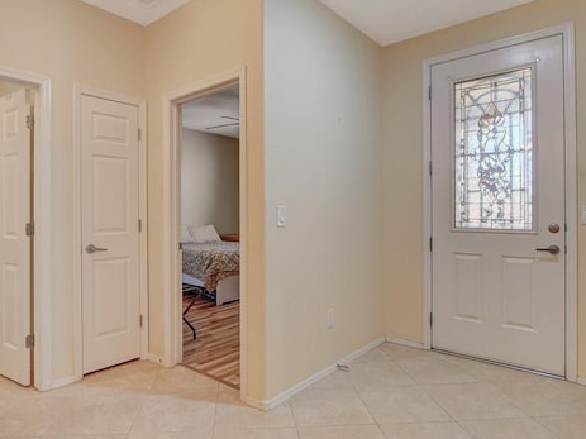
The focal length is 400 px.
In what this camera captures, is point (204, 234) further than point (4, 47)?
Yes

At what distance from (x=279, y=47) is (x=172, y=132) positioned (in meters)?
1.06

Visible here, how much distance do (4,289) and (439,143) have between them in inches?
137

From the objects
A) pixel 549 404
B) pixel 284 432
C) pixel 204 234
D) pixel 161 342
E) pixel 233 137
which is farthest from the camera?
pixel 233 137

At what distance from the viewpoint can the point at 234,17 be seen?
246 centimetres

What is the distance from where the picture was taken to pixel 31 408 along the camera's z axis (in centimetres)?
228

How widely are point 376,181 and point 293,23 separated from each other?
1546 millimetres

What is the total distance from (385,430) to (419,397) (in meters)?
0.48

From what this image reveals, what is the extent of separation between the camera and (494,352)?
312 centimetres

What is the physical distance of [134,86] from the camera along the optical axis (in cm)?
302

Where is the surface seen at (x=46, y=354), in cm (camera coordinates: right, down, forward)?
(-162, 89, 251)

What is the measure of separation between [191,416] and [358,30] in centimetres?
306

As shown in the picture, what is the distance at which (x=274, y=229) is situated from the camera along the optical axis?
7.90 ft

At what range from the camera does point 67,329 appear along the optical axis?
8.64 ft

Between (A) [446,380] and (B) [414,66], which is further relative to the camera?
(B) [414,66]

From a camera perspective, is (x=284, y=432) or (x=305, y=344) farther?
(x=305, y=344)

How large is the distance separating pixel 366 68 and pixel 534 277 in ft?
6.74

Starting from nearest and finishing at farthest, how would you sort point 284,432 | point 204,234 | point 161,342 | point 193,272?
point 284,432
point 161,342
point 193,272
point 204,234

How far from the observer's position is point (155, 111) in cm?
301

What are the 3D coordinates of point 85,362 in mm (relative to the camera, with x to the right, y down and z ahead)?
(-1470, 1008, 2726)

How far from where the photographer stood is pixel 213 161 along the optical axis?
7108 millimetres

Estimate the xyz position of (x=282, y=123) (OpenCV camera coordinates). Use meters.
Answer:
(-0.07, -0.61, 2.47)

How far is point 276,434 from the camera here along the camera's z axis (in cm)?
211
